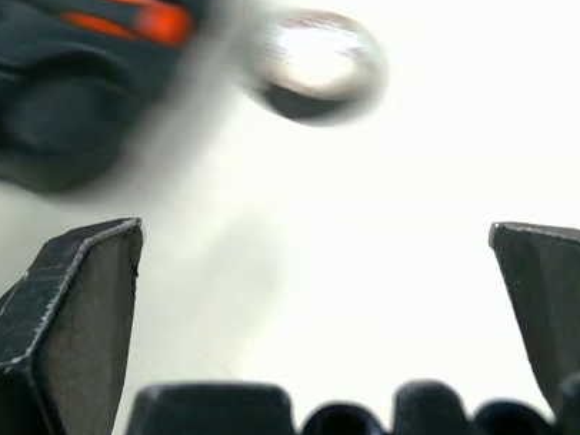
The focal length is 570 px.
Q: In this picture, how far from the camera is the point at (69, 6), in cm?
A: 23.5 cm
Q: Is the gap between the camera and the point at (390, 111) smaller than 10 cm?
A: Nope
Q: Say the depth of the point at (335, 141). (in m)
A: 0.223 m
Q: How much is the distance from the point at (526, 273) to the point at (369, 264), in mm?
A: 107 mm
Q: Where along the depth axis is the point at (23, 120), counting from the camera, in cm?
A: 20.4 cm
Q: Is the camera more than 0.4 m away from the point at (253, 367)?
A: Nope
